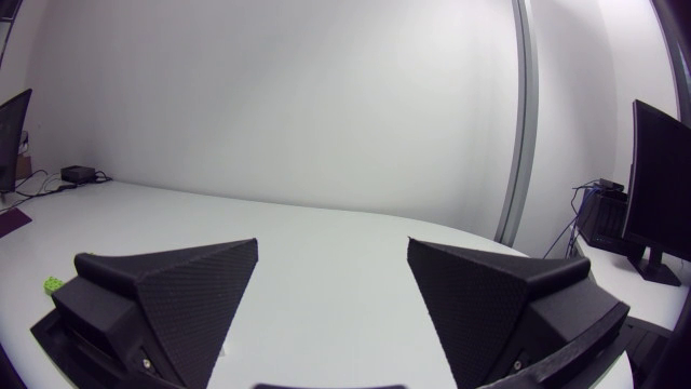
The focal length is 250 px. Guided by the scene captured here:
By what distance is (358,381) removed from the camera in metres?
0.199

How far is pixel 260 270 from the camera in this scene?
15.82 inches

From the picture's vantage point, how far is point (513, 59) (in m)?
0.699

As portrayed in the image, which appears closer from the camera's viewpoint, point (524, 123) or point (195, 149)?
point (524, 123)

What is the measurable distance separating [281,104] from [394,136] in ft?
1.231

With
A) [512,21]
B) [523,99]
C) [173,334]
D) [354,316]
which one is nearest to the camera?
[173,334]

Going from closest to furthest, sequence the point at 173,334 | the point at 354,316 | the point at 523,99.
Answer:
1. the point at 173,334
2. the point at 354,316
3. the point at 523,99

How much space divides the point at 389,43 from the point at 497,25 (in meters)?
0.496

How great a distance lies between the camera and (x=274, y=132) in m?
0.756

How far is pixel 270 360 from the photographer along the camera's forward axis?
0.216m

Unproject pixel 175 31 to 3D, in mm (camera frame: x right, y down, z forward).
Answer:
(-609, -568, 654)

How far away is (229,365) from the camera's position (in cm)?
19.4

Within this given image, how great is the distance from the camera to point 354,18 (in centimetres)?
67.6

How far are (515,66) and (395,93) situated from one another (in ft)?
1.818

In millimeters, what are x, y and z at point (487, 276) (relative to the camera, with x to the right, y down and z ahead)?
(43, 27, 57)

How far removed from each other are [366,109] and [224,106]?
46.8 cm

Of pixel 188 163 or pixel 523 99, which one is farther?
pixel 188 163

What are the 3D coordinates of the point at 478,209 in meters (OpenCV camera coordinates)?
(0.549, 0.105, 0.831)

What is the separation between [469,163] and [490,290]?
86.0 cm

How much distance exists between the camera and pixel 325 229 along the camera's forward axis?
61.9 centimetres

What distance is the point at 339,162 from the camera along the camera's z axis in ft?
2.563

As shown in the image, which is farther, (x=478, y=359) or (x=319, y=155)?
(x=319, y=155)

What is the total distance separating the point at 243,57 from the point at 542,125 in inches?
47.12
